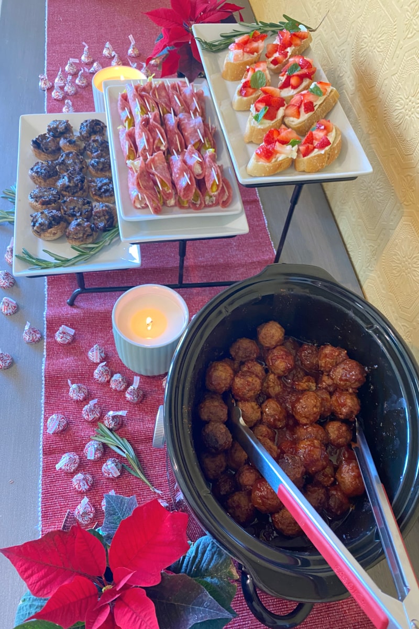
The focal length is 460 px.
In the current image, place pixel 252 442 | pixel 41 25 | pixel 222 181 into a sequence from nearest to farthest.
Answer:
pixel 252 442 → pixel 222 181 → pixel 41 25

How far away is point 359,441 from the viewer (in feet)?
2.32

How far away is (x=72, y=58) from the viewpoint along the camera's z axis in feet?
4.78

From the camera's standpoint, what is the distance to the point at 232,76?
98cm

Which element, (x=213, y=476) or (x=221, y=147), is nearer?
(x=213, y=476)

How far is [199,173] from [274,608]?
2.56 ft

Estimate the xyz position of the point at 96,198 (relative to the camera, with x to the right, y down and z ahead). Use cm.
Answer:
(-26, -26, 104)

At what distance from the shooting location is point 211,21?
3.64ft

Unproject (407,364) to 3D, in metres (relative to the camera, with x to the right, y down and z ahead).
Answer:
(0.27, 0.07, 0.64)

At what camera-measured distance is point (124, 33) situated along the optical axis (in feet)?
5.09

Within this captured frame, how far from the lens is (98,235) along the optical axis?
39.5 inches

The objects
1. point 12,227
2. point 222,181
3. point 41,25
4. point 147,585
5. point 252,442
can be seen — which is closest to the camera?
point 147,585

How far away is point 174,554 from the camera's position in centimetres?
48

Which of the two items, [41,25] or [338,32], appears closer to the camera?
[338,32]

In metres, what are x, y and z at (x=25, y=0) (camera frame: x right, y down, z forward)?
(-0.63, -1.08, 1.58)

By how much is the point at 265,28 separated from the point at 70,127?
513 millimetres

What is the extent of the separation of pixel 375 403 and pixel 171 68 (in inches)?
37.7

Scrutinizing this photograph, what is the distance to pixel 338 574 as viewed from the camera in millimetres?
473

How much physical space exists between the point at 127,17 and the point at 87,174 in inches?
33.7

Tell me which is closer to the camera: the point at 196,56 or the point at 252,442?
the point at 252,442

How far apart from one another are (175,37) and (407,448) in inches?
41.1

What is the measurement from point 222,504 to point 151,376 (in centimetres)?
36

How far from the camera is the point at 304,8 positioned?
1.20 m
